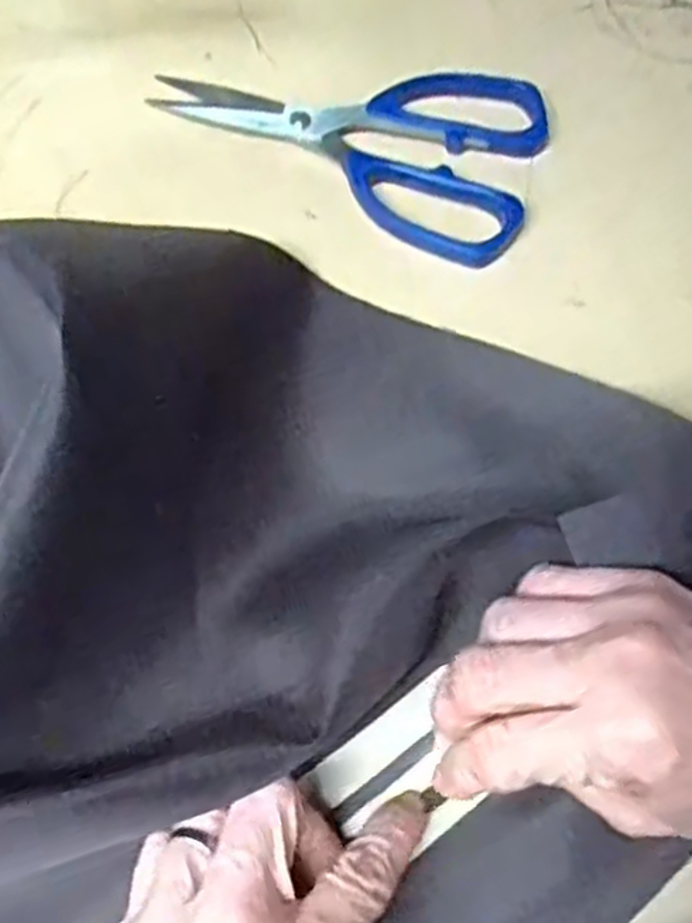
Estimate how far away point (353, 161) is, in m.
0.389
